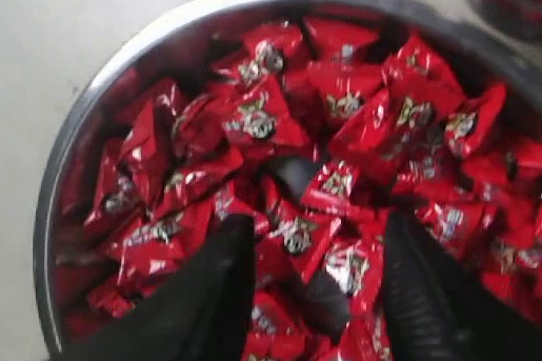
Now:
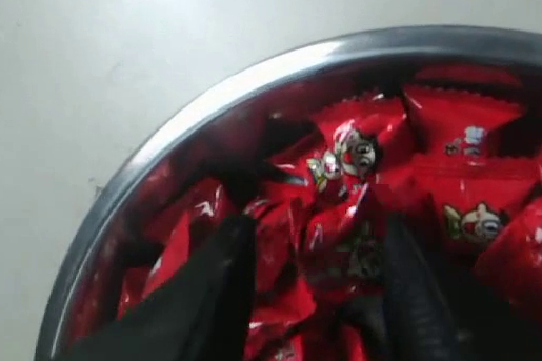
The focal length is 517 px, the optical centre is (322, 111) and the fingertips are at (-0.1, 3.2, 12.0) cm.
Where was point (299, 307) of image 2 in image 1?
[232, 163]
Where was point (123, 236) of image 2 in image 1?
[100, 123]
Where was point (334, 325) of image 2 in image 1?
[257, 176]
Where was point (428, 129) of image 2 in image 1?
[318, 46]
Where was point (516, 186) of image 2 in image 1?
[370, 82]
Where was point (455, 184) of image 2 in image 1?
[333, 82]
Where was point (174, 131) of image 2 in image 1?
[137, 46]
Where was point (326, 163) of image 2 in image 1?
[251, 69]
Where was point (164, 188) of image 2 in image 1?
[131, 87]
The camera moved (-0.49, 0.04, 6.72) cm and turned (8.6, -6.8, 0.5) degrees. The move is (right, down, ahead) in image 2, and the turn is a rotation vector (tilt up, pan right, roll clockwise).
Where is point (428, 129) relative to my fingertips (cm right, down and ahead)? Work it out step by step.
Match in image 1: (318, 46)
Lens distortion: small
Corrected for the turn = (318, 46) rotated by (-8.6, 6.8, -0.5) degrees = (379, 124)
Parallax in x = 379 - 428 = -49 px
Pixels from centre = 379 - 322 = 57 px
Depth = (focal length × move right - pixels from centre × move ahead) / parallax = (517 × (-0.49) - 57 × 6.72) / (-49) = (-253.33 - 383.04) / (-49) = -636.37 / (-49) = 13.0 cm
Right of the camera = (x - centre x) × depth / focal length = (428 - 322) × 13.0 / 517 = 2.7 cm
Down from the camera = (y - centre y) × depth / focal length = (129 - 111) × 13.0 / 517 = 0.5 cm
Offset = (right, down, depth) - fingertips = (2.7, 0.5, 13.0) - (-0.1, 3.2, 12.0) = (2.8, -2.7, 1.0) cm
Would the fingertips close on that exact spot? no
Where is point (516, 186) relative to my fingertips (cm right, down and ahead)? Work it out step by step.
Match in image 1: (370, 82)
Lens distortion: small
Corrected for the turn = (370, 82) rotated by (-8.6, 6.8, -0.5) degrees = (433, 159)
Parallax in x = 433 - 516 = -83 px
Pixels from centre = 433 - 322 = 111 px
Depth = (focal length × move right - pixels from centre × move ahead) / parallax = (517 × (-0.49) - 111 × 6.72) / (-83) = (-253.33 - 745.92) / (-83) = -999.25 / (-83) = 12.0 cm
Right of the camera = (x - centre x) × depth / focal length = (516 - 322) × 12.0 / 517 = 4.5 cm
Down from the camera = (y - centre y) × depth / focal length = (186 - 111) × 12.0 / 517 = 1.7 cm
Offset = (right, down, depth) - fingertips = (4.5, 1.7, 12.0) - (-0.1, 3.2, 12.0) = (4.6, -1.5, 0.0) cm
Would the fingertips close on that exact spot? maybe
